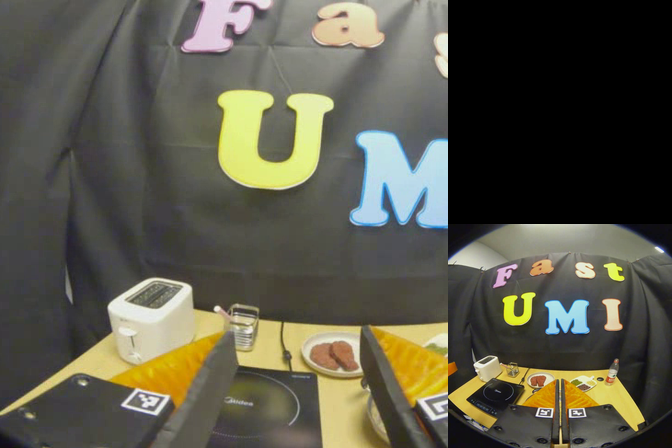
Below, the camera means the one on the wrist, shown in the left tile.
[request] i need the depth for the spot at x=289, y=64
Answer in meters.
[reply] 0.784
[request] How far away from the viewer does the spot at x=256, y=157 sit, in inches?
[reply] 32.9
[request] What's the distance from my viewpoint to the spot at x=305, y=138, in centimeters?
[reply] 80.1
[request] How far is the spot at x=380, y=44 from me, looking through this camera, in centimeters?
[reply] 70.3
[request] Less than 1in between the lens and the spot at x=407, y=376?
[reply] no
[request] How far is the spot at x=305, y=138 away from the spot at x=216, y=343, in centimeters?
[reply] 78.7
